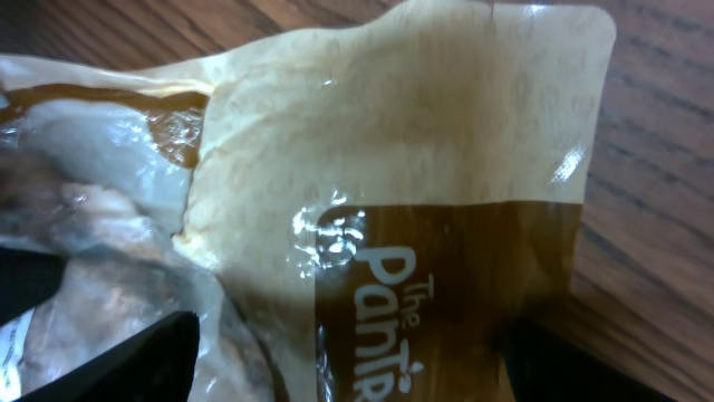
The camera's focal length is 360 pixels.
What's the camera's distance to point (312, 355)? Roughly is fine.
Looks like 103 mm.
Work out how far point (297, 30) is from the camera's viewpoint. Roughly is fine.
98 mm.
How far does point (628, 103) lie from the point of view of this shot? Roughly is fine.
Somewhere near 81 mm.
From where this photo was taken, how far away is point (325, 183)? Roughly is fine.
Roughly 98 mm.
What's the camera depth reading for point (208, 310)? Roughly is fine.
The camera is 108 mm from point (208, 310).
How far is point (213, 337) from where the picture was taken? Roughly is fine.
Looks like 107 mm.
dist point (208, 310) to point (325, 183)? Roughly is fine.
Looks like 53 mm.
